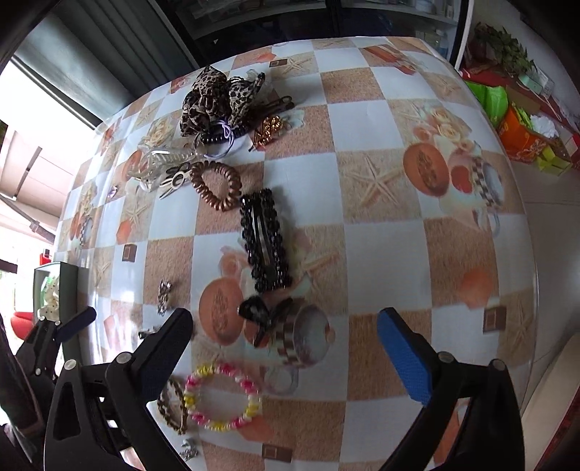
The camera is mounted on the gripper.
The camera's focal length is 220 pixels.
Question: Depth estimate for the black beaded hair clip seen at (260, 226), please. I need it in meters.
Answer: It's roughly 0.168 meters from the lens.

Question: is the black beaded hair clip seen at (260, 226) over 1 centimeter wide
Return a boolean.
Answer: True

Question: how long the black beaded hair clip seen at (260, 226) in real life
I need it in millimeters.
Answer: I make the black beaded hair clip seen at (260, 226) about 77 millimeters.

